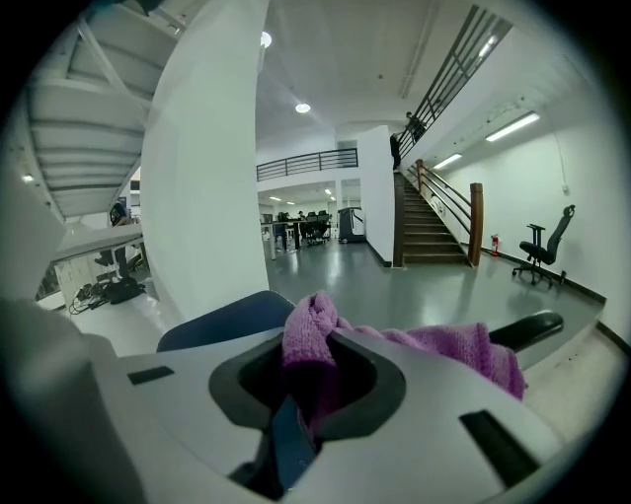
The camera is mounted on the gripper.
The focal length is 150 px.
how far apart the surface at (x=180, y=216) and the surface at (x=391, y=131)
Measure in inches. A rough figure will do. Answer: 256
How far is the surface at (x=206, y=264) from where the picture was taken? Measure in inches. A rough figure will do. Answer: 11
Which object lies further away from the lens, the surface at (x=391, y=131) or the surface at (x=440, y=291)? Answer: surface at (x=391, y=131)
How far apart are the surface at (x=429, y=272) and the surface at (x=206, y=264) in real space, point to point? Measure in inches. A rough figure will do. Answer: 86
distance the surface at (x=440, y=291) and the surface at (x=212, y=146)
Measure in inches. A rough figure will do. Answer: 73
